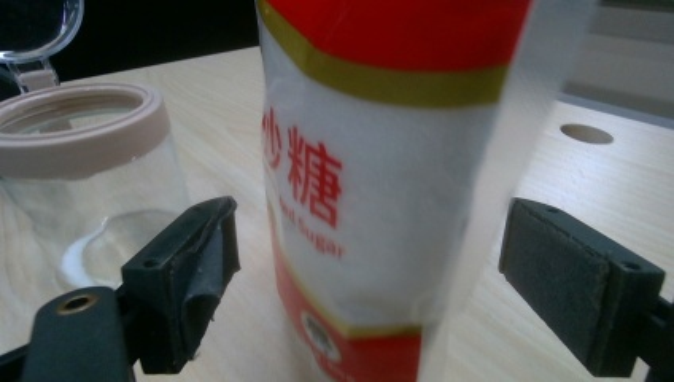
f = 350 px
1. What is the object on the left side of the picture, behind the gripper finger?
A clear jar with a pinkish rim
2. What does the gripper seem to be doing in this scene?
Picking up a packaged item
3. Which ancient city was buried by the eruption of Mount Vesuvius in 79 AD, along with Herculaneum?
Pompeii
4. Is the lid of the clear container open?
Yes, it's open
5. Next, the distance between the surface at (665, 161) and the sugar bag at (382, 159). Answer in inches.
Somewhere around 14.3 inches.
